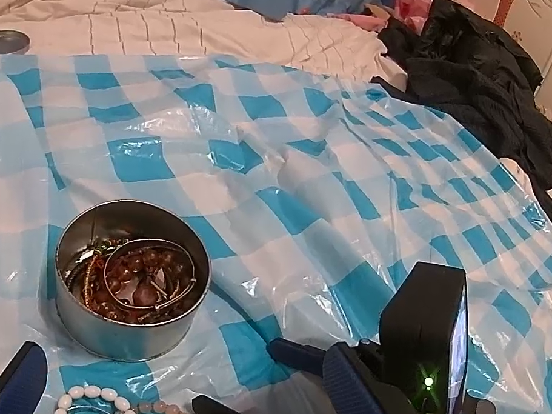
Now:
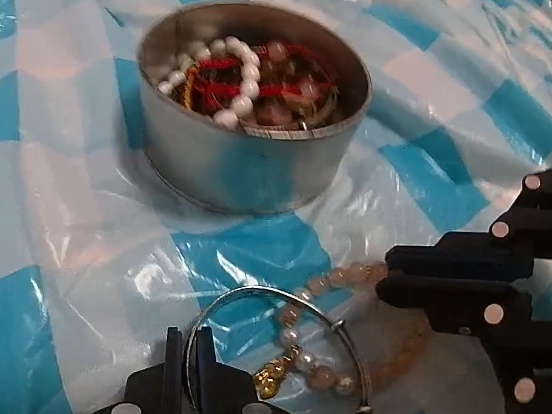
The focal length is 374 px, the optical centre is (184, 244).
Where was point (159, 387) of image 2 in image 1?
on the gripper
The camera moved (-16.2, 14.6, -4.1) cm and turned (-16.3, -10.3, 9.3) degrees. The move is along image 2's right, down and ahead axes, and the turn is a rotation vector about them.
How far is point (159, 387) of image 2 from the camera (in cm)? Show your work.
Match in image 1: it moves with the camera, so can't triangulate
Estimated depth ≈ 9.2 cm
